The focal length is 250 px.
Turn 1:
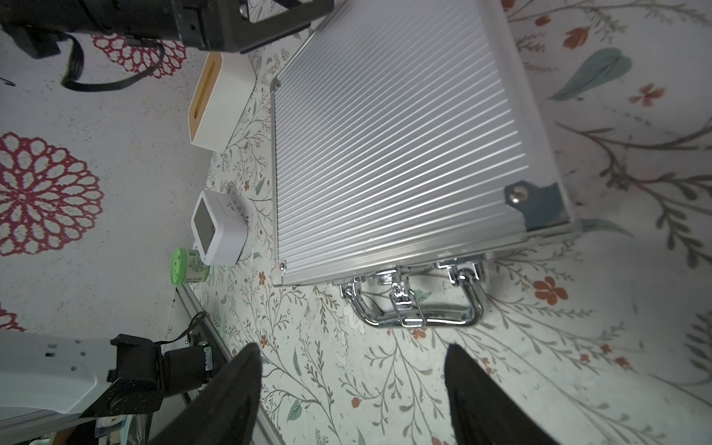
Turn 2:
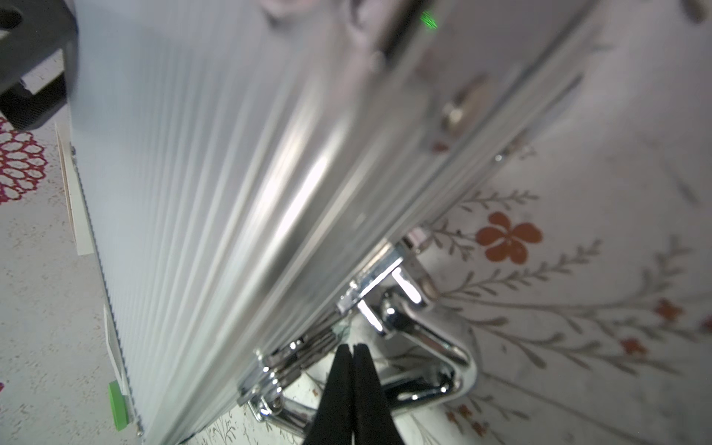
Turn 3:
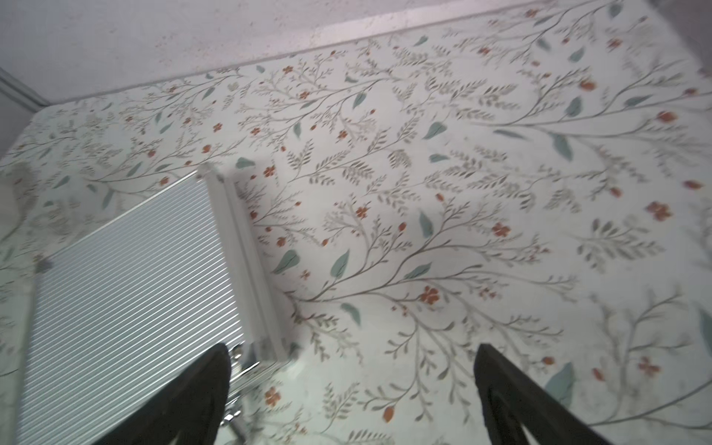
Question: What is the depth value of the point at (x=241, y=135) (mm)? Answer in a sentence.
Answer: It's roughly 379 mm from the lens.

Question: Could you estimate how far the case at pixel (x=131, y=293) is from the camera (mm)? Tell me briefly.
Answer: 231 mm or so.

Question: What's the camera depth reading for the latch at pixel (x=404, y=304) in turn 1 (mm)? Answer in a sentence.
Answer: The camera is 175 mm from the latch at pixel (x=404, y=304) in turn 1.

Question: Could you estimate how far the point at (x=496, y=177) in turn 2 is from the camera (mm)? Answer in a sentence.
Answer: That's 68 mm.

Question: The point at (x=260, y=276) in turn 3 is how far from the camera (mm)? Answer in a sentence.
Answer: It's 243 mm away.

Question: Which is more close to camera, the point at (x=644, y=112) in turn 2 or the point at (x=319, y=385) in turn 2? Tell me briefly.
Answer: The point at (x=644, y=112) in turn 2.

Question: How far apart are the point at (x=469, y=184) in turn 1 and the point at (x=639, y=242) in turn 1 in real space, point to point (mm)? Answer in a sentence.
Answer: I get 86 mm.

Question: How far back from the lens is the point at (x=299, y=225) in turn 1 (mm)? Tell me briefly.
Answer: Approximately 204 mm.

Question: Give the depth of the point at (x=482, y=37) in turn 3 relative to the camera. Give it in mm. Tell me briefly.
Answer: Depth: 355 mm.

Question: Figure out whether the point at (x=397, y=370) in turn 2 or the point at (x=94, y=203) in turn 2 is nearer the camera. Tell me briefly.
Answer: The point at (x=397, y=370) in turn 2.

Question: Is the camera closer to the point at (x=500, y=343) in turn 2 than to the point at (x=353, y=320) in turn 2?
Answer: yes

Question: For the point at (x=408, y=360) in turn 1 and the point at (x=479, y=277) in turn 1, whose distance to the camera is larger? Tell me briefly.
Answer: The point at (x=408, y=360) in turn 1, by depth.

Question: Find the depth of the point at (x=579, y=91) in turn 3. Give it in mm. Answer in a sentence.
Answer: It's roughly 284 mm from the lens.

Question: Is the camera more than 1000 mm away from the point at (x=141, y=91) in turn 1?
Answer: no

